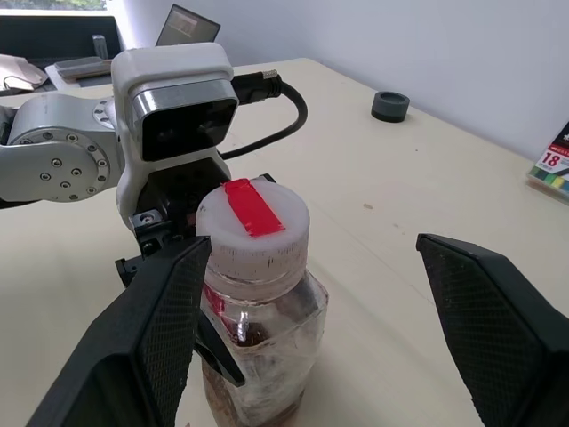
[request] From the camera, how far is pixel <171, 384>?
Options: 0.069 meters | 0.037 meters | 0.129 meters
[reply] 0.069 meters
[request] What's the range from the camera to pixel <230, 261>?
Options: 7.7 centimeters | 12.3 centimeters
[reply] 12.3 centimeters
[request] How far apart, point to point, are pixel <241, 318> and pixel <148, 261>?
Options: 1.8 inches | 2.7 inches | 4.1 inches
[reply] 2.7 inches
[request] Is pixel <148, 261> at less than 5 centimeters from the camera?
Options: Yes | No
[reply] No
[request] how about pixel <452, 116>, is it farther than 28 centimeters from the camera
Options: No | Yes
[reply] Yes
